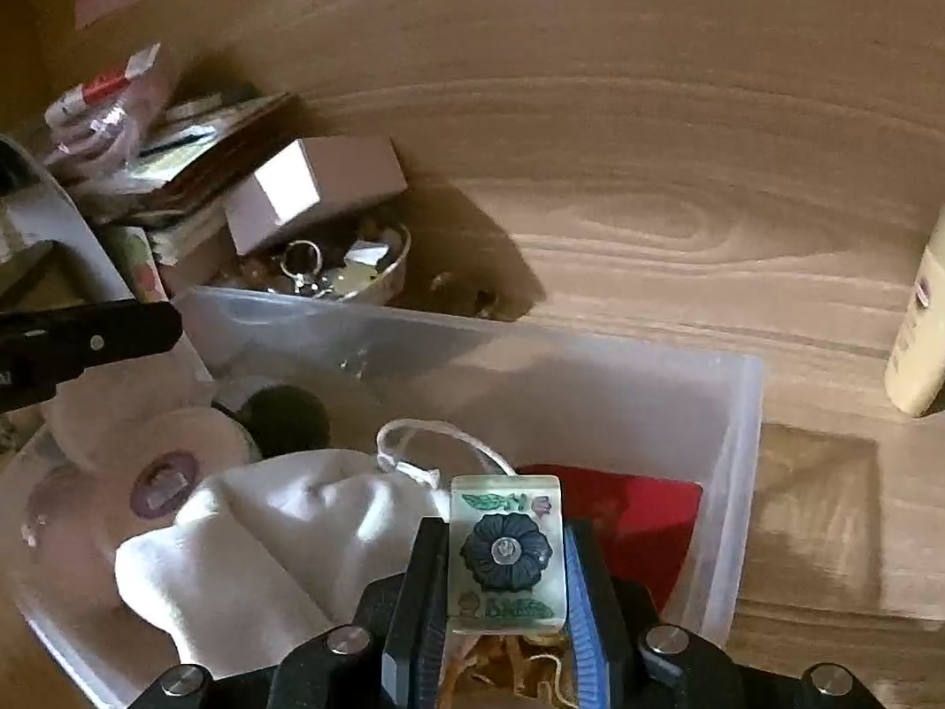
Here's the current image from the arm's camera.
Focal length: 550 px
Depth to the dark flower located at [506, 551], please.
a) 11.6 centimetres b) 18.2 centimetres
a) 11.6 centimetres

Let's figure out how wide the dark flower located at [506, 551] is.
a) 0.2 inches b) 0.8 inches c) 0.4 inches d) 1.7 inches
b) 0.8 inches

